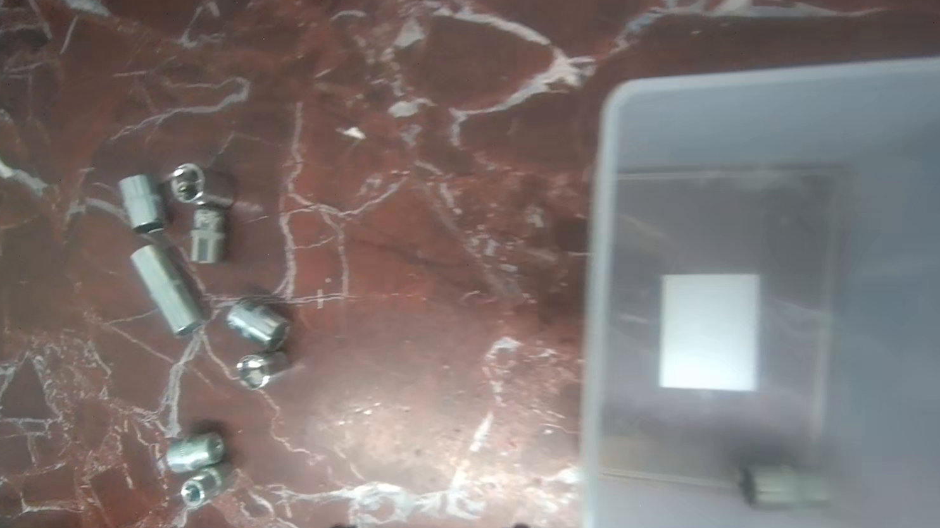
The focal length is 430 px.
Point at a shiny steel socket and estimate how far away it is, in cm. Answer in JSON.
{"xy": [172, 297], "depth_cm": 22.7}
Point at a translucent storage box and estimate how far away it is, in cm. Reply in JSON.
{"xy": [818, 268], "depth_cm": 17.0}
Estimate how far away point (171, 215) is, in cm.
23.9
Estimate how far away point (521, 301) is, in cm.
19.8
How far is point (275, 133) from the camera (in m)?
0.22
